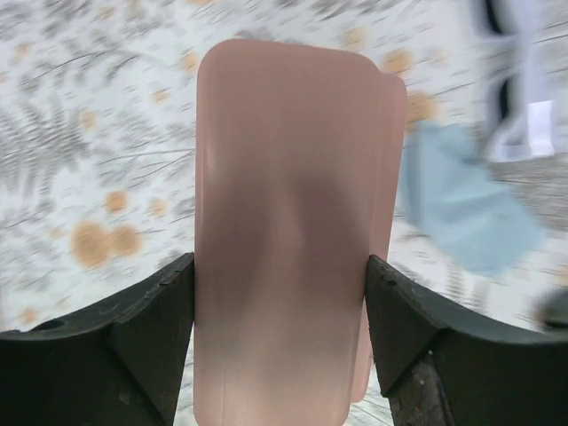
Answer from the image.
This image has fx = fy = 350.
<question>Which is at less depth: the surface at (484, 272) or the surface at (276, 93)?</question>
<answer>The surface at (276, 93)</answer>
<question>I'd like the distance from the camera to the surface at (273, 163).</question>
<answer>12.4 centimeters</answer>
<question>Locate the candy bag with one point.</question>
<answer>Not in the image</answer>
